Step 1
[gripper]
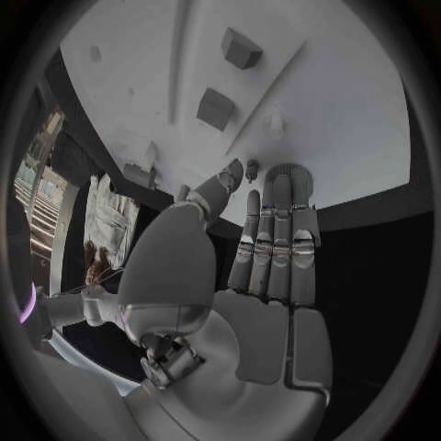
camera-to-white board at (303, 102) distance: 0.06 meters.
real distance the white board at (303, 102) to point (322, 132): 0.03 meters.
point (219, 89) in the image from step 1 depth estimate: 0.07 meters.
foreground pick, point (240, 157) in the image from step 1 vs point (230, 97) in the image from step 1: Point (230, 97) in the image from step 1.
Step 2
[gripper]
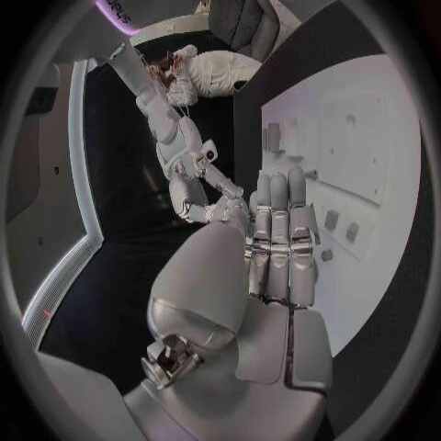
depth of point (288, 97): 0.20 meters.
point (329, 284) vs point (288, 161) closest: Point (329, 284).
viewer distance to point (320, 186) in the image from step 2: 0.17 meters.
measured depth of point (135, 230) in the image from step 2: 1.38 meters.
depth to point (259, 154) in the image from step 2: 0.39 meters.
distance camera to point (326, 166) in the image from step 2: 0.15 meters.
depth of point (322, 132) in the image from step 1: 0.07 meters.
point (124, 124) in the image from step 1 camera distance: 0.11 meters.
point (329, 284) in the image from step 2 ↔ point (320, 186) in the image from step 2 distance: 0.14 meters.
